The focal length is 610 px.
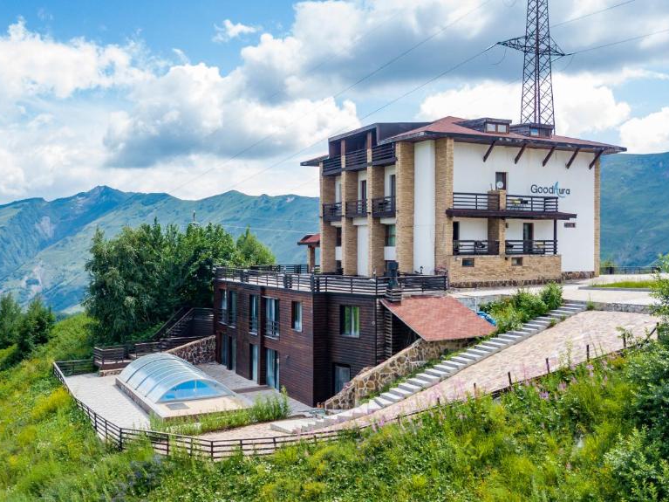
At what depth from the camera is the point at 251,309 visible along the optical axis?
30.7m

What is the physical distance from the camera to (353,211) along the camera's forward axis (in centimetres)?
3500

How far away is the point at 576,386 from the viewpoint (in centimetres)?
1351

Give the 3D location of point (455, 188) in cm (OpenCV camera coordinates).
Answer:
(599, -311, 3027)

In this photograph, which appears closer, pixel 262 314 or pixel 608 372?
pixel 608 372

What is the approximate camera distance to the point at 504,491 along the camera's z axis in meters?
11.2

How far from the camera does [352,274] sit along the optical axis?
118 ft

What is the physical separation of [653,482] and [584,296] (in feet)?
52.1

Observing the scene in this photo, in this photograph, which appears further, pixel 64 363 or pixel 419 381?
pixel 64 363

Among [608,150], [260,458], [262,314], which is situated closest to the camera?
[260,458]

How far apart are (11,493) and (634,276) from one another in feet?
105

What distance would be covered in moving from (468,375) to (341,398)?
4284mm

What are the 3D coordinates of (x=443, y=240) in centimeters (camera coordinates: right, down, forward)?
(529, -51, 2971)

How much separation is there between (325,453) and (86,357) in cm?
2765

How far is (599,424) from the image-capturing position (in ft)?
40.0

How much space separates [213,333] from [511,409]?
26779mm

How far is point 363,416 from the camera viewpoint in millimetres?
17789

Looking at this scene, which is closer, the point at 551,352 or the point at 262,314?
the point at 551,352

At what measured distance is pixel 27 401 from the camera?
99.2ft

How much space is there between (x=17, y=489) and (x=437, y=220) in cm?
2087

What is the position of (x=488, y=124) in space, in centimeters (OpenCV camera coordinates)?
(806, -665, 3222)

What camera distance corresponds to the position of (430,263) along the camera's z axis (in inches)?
1194

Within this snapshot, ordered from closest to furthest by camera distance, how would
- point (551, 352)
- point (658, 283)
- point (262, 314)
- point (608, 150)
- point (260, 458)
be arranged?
point (658, 283), point (260, 458), point (551, 352), point (262, 314), point (608, 150)
